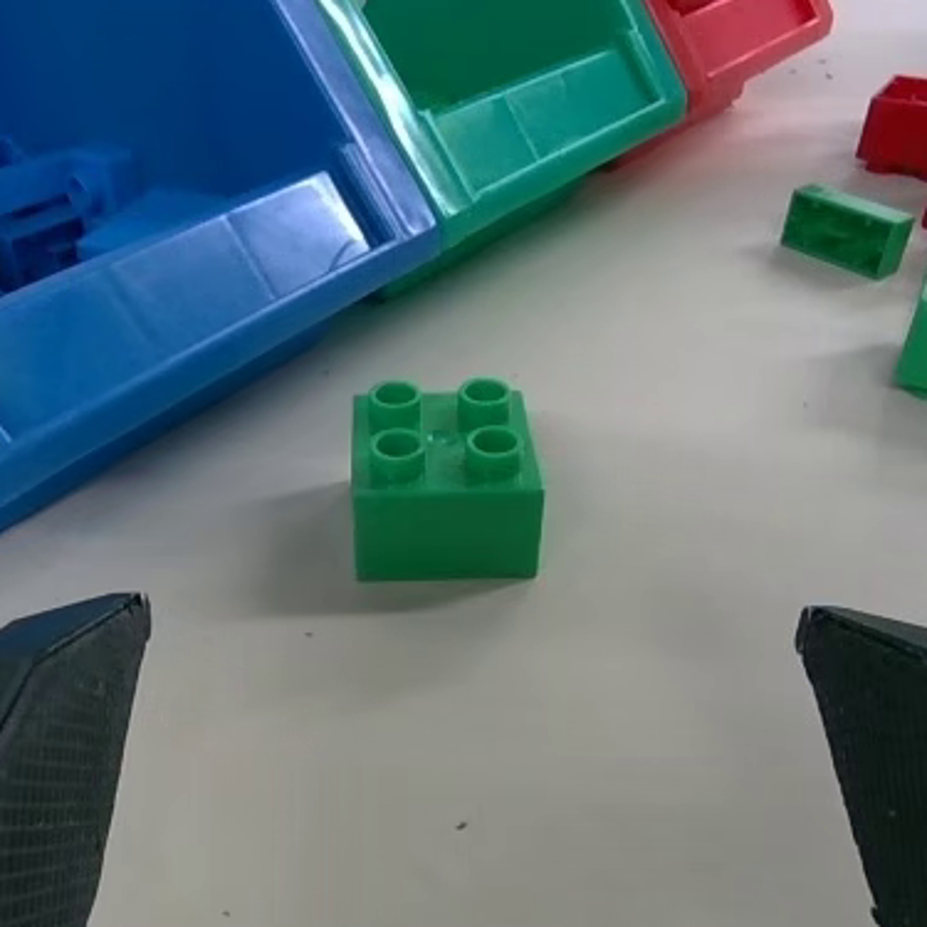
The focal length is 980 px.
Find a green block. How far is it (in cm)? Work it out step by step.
Pixel: (448, 475)
Endpoints: (352, 479), (542, 479)
Size in the image = 542 - 352 = 190 px
Actual size ~ 3.1 cm
Depth = focal length * actual size / size in the image = 980 * 3.1 / 190 = 16.0 cm
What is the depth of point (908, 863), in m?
0.082
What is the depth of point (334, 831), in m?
0.131
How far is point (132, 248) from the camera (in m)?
0.165
